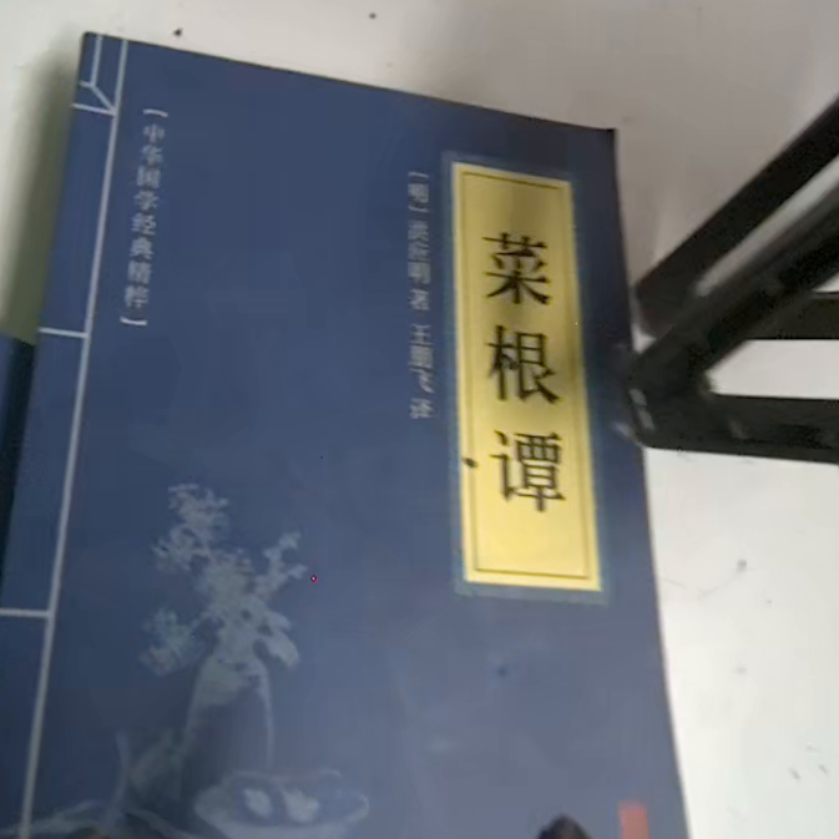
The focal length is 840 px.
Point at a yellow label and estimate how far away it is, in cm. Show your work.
Pixel: (531, 541)
Endpoints: (507, 170), (532, 587)
Span in the image = sqrt((532 - 507)**2 + (587 - 170)**2) = 418 px
True span ~ 9.3 cm
Depth = focal length * true span / span in the image = 840 * 9.3 / 418 = 18.7 cm
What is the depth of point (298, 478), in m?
0.165
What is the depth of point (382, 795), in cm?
15.0
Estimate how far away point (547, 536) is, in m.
0.176
